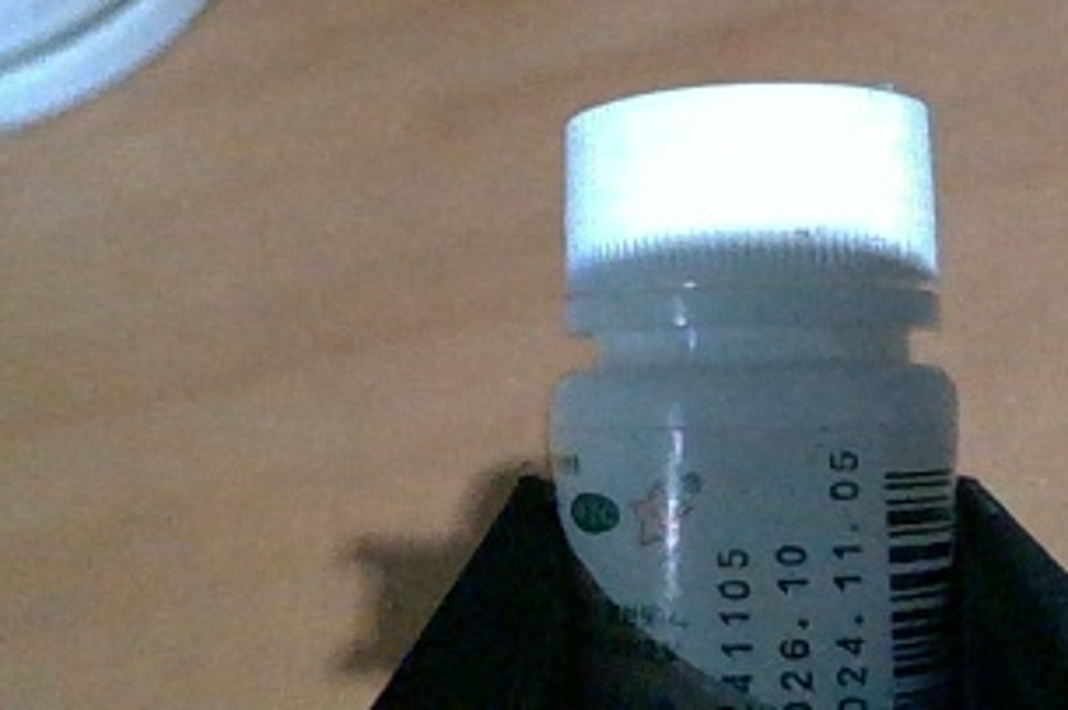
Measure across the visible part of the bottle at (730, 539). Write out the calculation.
Actual span: about 2.4 cm
Endpoints: (567, 543), (949, 534)
Span in the image = sqrt((949 - 567)^2 + (543 - 534)^2) = 382 px
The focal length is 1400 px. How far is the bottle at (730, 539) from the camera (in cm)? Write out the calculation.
Depth = focal length * actual span / span in the image = 1400 * 2.4 / 382 = 8.8 cm
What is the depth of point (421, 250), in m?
0.31
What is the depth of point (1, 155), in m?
0.36
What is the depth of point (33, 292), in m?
0.33
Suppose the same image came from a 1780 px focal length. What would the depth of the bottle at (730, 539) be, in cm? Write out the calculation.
Depth = focal length * actual span / span in the image = 1780 * 2.4 / 382 = 11.2 cm
